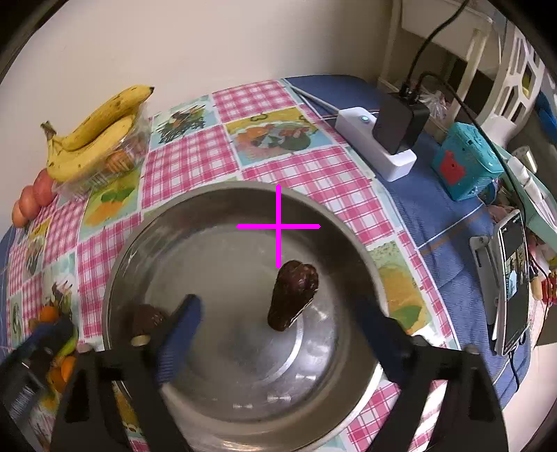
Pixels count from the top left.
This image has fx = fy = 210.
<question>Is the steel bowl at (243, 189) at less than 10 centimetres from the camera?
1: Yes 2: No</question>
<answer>2</answer>
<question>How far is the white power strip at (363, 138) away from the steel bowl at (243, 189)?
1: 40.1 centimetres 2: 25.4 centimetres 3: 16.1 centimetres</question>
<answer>3</answer>
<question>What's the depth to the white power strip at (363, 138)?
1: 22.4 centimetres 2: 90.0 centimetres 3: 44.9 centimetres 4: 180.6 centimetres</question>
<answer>1</answer>
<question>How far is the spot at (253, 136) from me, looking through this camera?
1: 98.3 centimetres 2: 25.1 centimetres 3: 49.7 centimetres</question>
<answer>2</answer>
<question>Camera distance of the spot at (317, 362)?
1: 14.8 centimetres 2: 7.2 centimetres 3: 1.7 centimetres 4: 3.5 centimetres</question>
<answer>1</answer>
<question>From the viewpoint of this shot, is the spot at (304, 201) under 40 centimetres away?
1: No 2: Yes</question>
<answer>2</answer>
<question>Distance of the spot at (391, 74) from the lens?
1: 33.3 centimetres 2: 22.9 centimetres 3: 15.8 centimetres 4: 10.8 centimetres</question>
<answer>1</answer>
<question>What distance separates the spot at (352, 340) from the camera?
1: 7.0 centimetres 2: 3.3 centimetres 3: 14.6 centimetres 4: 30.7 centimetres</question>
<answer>3</answer>
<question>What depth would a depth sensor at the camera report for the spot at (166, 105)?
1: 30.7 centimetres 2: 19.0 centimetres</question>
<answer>1</answer>
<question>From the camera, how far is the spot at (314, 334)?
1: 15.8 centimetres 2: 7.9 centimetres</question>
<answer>1</answer>
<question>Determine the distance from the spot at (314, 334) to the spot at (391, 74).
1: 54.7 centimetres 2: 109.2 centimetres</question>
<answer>1</answer>
